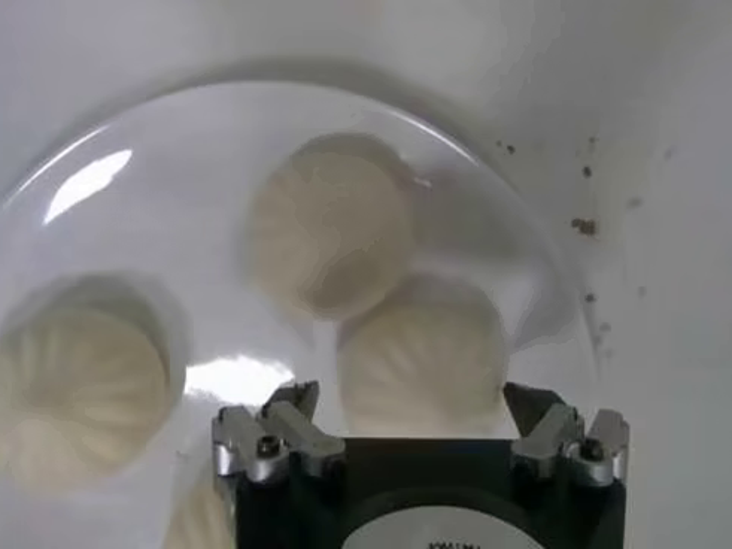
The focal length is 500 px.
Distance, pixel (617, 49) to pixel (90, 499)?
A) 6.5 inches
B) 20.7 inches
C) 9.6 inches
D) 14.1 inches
D
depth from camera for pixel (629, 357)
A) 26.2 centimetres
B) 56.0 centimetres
A
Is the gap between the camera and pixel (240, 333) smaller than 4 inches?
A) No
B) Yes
A
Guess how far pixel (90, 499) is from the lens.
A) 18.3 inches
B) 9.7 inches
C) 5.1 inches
B
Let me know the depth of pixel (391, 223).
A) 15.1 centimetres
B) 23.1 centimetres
B
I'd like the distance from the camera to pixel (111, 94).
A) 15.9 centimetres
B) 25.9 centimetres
B
